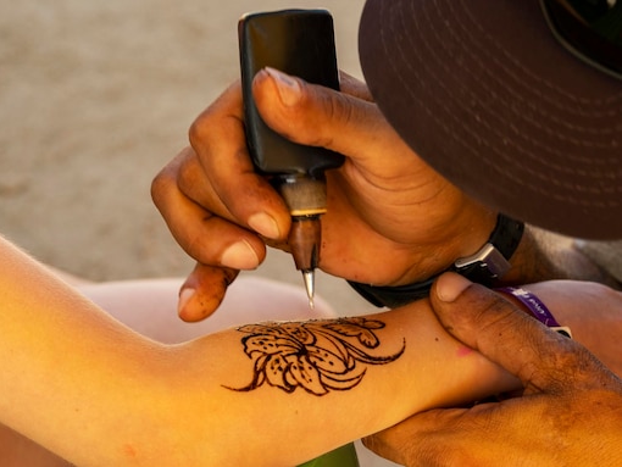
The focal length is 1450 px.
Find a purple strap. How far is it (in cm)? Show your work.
Location: (536, 307)
Endpoints: (504, 287), (571, 337)
Size in the image = sqrt((571 - 504)^2 + (337 - 287)^2) = 84 px
Physical size: about 3.5 cm
Depth = focal length * physical size / size in the image = 1450 * 3.5 / 84 = 60.4 cm
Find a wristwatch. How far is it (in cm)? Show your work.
Location: (462, 266)
Endpoints: (371, 303), (523, 232)
Size in the image = sqrt((523 - 371)^2 + (303 - 232)^2) = 168 px
Physical size: about 7.4 cm
Depth = focal length * physical size / size in the image = 1450 * 7.4 / 168 = 63.9 cm
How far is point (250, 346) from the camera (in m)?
0.554
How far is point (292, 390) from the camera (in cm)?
54.5
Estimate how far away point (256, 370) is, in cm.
54.6
